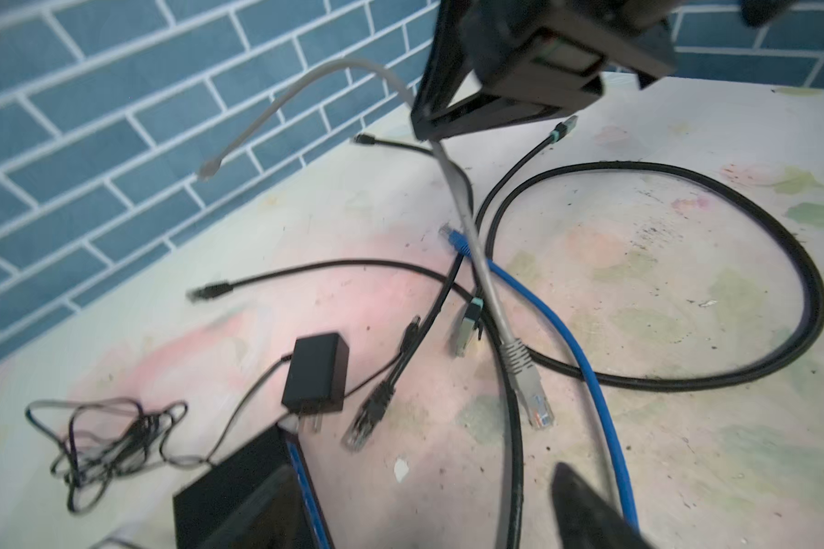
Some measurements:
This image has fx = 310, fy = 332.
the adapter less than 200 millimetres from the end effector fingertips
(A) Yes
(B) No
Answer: (A) Yes
